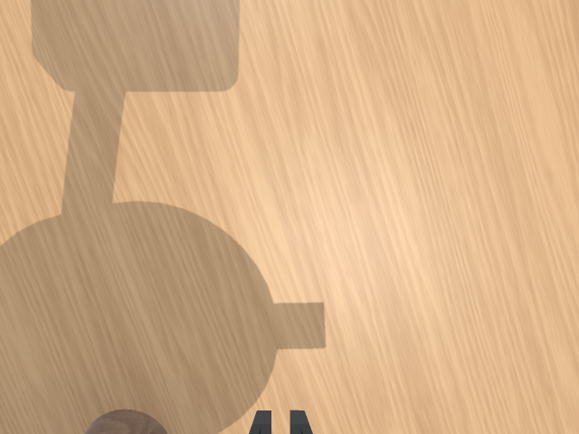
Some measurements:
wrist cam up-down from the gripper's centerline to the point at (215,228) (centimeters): up by 2
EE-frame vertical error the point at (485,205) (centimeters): up by 3
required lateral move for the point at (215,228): left
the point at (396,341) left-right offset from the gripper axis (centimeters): right by 5
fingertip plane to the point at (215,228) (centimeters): 8
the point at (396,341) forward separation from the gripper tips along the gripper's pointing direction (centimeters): 7
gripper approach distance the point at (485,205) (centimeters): 8
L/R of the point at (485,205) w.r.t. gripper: right
